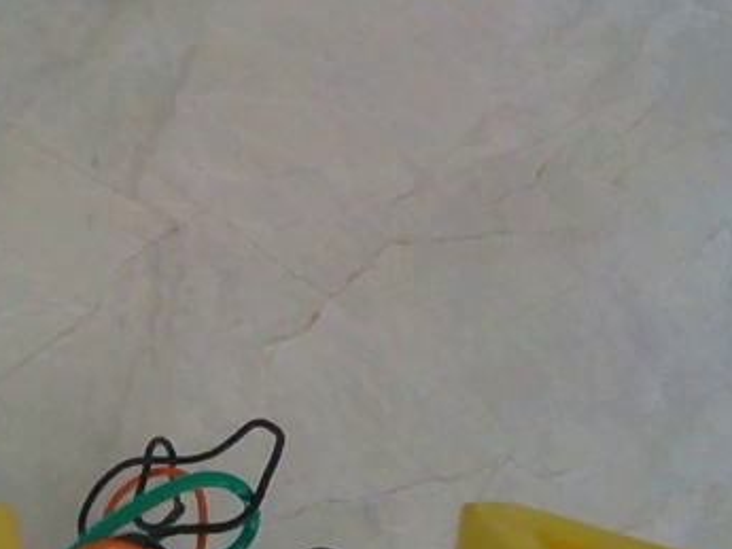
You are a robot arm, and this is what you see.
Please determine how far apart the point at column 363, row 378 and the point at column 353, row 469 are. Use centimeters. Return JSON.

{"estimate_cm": 3.0}

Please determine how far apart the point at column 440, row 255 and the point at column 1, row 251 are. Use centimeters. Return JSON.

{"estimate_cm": 15.9}

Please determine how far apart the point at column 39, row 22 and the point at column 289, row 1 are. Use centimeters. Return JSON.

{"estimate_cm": 10.0}

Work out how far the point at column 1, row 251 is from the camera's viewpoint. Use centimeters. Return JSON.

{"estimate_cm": 21.5}

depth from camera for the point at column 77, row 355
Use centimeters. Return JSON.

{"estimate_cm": 22.0}

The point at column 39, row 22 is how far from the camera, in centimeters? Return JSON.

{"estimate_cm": 24.1}

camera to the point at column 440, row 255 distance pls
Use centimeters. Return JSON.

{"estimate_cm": 31.4}

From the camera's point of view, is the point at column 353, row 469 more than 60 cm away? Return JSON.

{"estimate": false}

